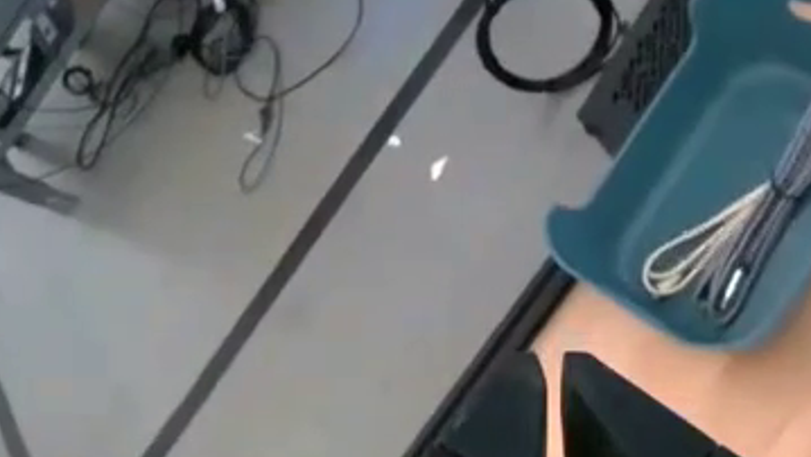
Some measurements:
> Would you need to slide right to line up with the small teal plastic bin at (708, 141)? Write 1 for yes and 0 for no.
1
> What distance along the pointing axis separates the jaws from the small teal plastic bin at (708, 141), in inches?
roughly 14.9 inches
